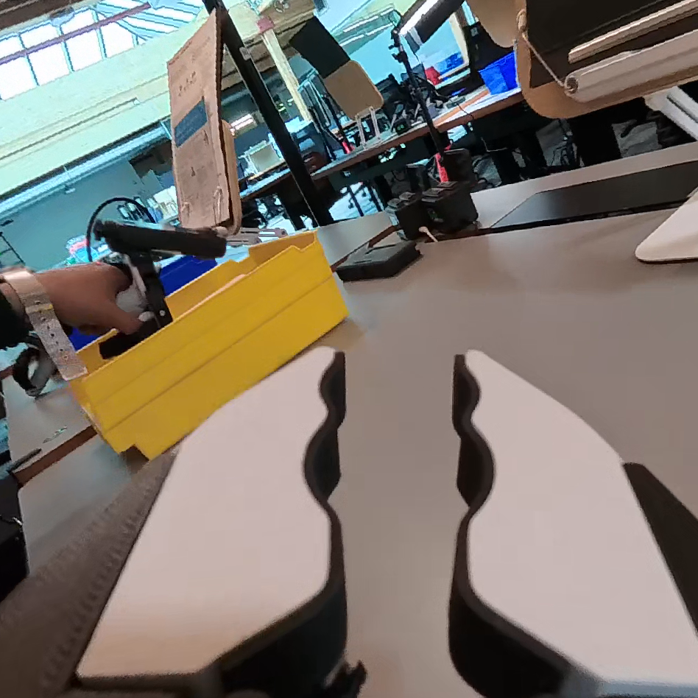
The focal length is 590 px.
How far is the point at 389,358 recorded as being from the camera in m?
0.53

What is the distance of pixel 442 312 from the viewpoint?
0.56m

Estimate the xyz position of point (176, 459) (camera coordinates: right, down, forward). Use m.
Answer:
(-0.027, 0.018, 0.096)

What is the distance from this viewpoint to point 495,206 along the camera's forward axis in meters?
0.81

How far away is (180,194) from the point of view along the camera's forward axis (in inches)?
60.52

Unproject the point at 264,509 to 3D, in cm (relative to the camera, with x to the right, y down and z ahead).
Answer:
(-1.2, 2.3, 8.5)

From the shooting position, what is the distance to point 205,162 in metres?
1.39

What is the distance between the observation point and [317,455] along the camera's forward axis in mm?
97

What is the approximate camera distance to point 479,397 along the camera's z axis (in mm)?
109

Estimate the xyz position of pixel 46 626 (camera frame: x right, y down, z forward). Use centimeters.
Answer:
(-3.4, 3.2, 6.9)

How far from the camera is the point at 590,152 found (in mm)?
2317

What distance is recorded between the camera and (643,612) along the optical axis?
0.07 m
